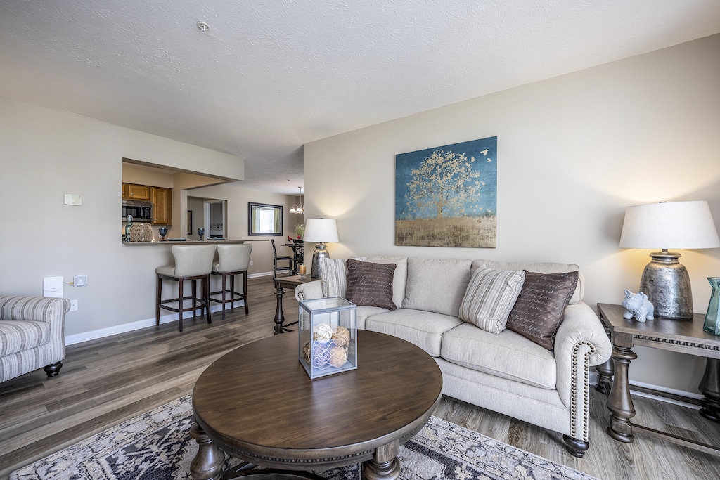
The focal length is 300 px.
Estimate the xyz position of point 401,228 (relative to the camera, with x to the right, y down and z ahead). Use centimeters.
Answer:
(46, -12, 324)

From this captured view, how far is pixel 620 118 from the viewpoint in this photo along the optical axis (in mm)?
2180

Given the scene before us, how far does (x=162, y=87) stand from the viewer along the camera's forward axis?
2.55 meters

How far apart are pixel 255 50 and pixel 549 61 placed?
6.95 ft

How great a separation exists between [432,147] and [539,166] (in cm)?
99

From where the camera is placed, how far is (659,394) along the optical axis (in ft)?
6.63

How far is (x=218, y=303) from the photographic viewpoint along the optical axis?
13.7ft

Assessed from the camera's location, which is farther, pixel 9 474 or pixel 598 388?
pixel 598 388

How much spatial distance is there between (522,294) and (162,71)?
3.13 meters

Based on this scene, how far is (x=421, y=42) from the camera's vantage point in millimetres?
1962

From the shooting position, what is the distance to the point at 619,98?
85.9 inches

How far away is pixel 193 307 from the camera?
3.80 meters

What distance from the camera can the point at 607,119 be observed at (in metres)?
2.22

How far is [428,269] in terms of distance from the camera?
271 centimetres

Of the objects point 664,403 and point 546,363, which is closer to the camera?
point 546,363

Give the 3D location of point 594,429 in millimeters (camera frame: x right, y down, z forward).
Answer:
(1390, 1125, 1759)

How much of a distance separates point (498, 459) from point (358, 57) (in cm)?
260

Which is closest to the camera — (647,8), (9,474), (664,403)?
(9,474)

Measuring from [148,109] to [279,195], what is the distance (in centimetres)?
581

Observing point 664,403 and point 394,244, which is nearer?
point 664,403

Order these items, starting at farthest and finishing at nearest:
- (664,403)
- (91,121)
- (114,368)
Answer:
(91,121)
(114,368)
(664,403)

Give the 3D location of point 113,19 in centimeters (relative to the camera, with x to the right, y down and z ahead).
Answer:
(-145, -130, 175)

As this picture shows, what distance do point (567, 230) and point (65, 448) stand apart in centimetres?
353
